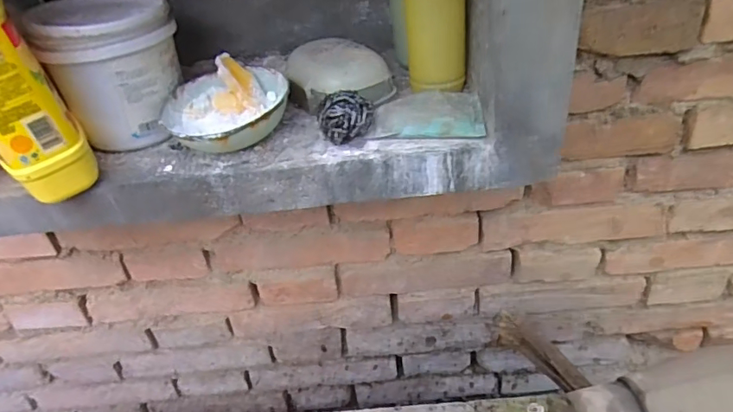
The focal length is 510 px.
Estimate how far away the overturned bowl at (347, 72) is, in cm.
54.2
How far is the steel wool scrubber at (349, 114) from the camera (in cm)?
48.0
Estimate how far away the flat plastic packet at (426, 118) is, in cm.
49.1
